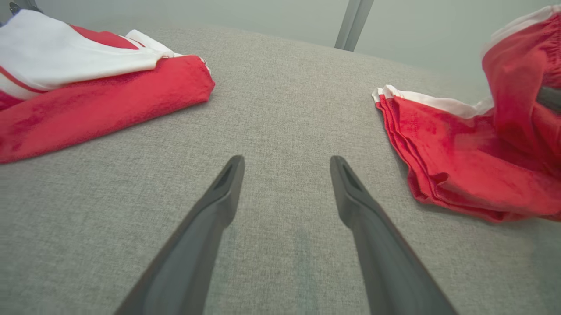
Operator: Please identify which of the surface at (250, 127) and the surface at (99, 245) is nearest the camera.
Robot: The surface at (99, 245)
Operator: Please identify which of the surface at (57, 126) and the surface at (80, 12) is nearest the camera.
Robot: The surface at (57, 126)
Operator: Please identify which of the surface at (112, 135) and the surface at (442, 43) is nearest the camera.
Robot: The surface at (112, 135)
Operator: What is the distance between the surface at (57, 126) and the surface at (80, 12), measured point to point?
Robot: About 80.0 cm
Operator: Q: distance between the surface at (99, 245) and the surface at (250, 127)?
Robot: About 13.5 cm
Operator: How far away does the surface at (217, 63) sit from the point where this was shot?
Robot: About 26.4 cm
Operator: In the actual world, the surface at (112, 135) is how far from the surface at (442, 43)?
Robot: About 89.2 cm
